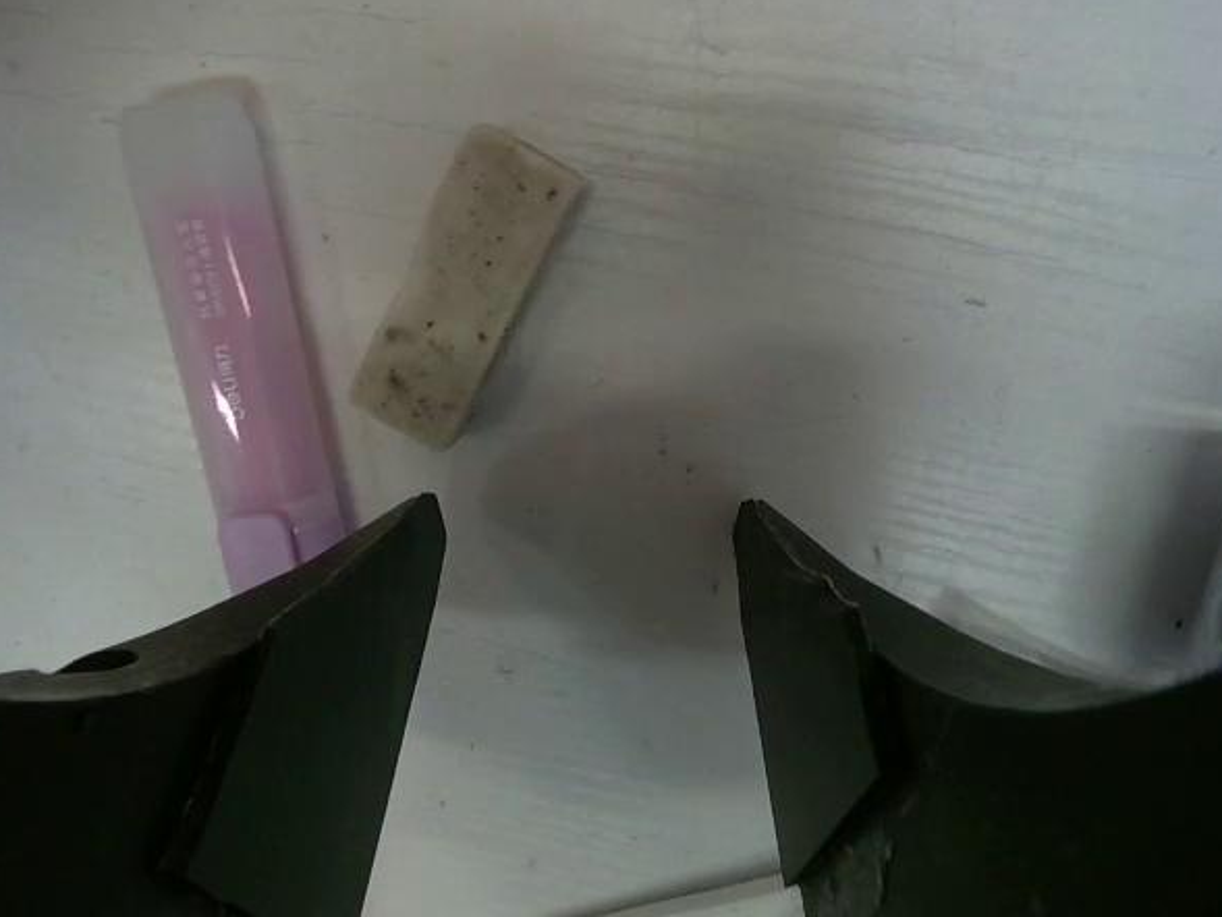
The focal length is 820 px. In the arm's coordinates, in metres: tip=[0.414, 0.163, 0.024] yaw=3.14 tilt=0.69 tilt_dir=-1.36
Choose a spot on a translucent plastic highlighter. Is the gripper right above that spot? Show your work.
Translucent plastic highlighter: at (237, 337)
Going straight down, the gripper lands at: (591, 514)
Error right in the image ≈ -0.061 m
Error up in the image ≈ 0.033 m
Image right, in the arm's axes = (cos(yaw), sin(yaw)) = (cos(3.14), sin(3.14)) = (-1.000, 0.002)
Image up, in the arm's axes = (-sin(yaw), cos(yaw)) = (-0.002, -1.000)
Move = error right × image right + error up × image up = -0.061 × (-1.000, 0.002) + 0.033 × (-0.002, -1.000) = (0.061, -0.033) m
Target = tip + move = (0.414, 0.163) + (0.061, -0.033) = (0.475, 0.130) m
Length of the move = √(0.061² + (-0.033)²) = 0.069 m
Lined up (within 0.02 m)? 0.069 ≥ 0.02, so no
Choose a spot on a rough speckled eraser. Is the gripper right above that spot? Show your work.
Rough speckled eraser: at (465, 285)
Going straight down, the gripper lands at: (591, 514)
Error right in the image ≈ -0.019 m
Error up in the image ≈ 0.042 m
Image right, in the arm's axes = (cos(yaw), sin(yaw)) = (cos(3.14), sin(3.14)) = (-1.000, 0.002)
Image up, in the arm's axes = (-sin(yaw), cos(yaw)) = (-0.002, -1.000)
Move = error right × image right + error up × image up = -0.019 × (-1.000, 0.002) + 0.042 × (-0.002, -1.000) = (0.019, -0.042) m
Target = tip + move = (0.414, 0.163) + (0.019, -0.042) = (0.433, 0.121) m
Length of the move = √(0.019² + (-0.042)²) = 0.046 m
Lined up (within 0.02 m)? 0.046 ≥ 0.02, so no
